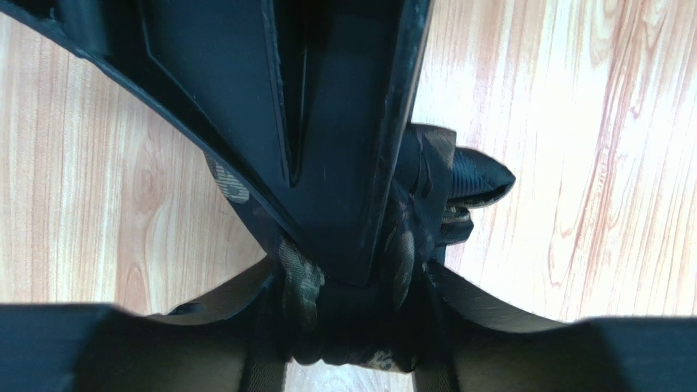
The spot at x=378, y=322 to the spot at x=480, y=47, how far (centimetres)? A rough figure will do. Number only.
12
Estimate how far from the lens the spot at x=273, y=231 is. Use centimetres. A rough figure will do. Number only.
10
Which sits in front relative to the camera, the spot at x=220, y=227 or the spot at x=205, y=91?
spot at x=205, y=91
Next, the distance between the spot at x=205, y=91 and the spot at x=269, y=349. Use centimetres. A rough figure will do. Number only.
7
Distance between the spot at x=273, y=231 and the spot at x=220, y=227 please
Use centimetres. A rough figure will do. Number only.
6
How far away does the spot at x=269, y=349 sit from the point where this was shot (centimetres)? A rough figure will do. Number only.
9
